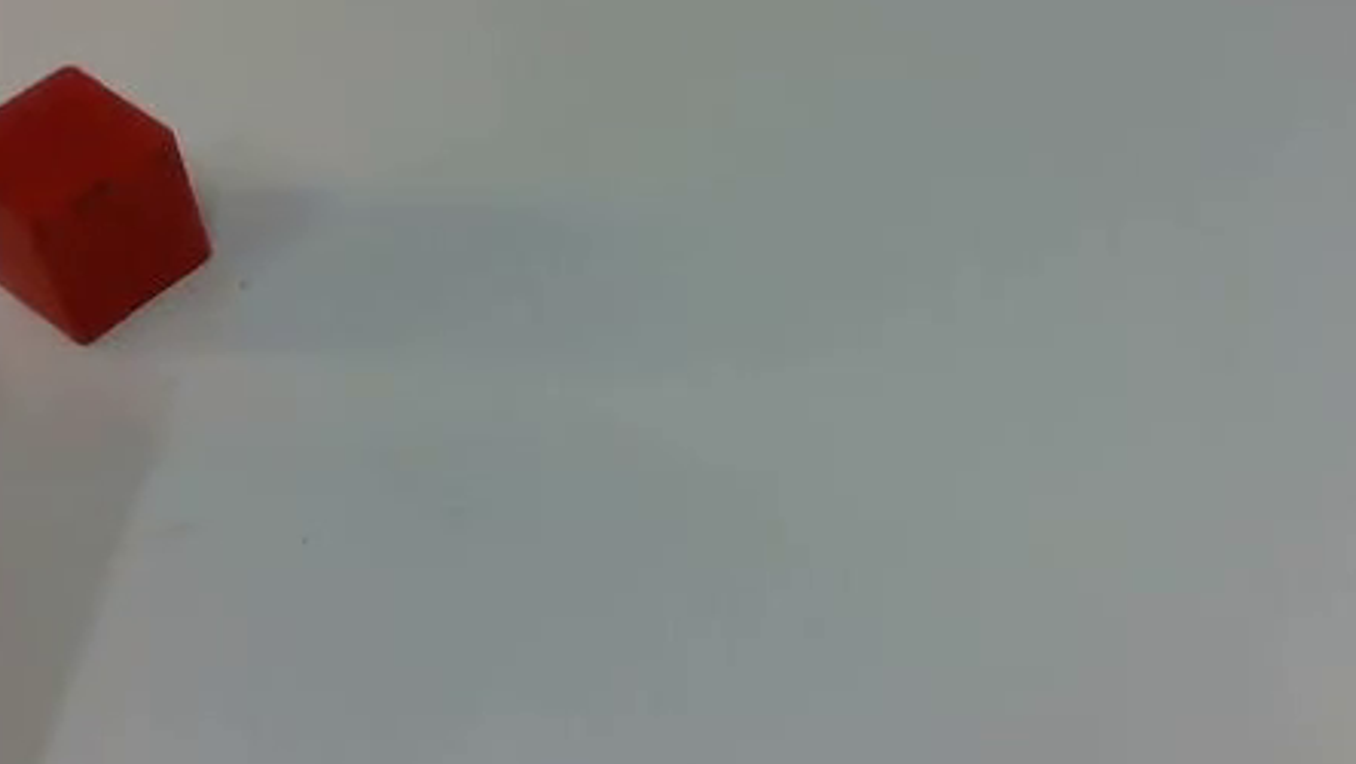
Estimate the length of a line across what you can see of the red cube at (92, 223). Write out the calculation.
Physical span ≈ 6.6 cm
Edges: (13, 100), (143, 303)
Span in the image = sqrt((143 - 13)^2 + (303 - 100)^2) = 241 px
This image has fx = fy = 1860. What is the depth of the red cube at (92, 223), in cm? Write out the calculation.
Depth = focal length * physical span / span in the image = 1860 * 6.6 / 241 = 50.9 cm
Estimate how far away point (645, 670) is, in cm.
45.8
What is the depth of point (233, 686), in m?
0.46
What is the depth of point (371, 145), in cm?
59.0
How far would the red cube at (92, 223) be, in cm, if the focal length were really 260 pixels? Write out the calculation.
Depth = focal length * physical span / span in the image = 260 * 6.6 / 241 = 7.1 cm
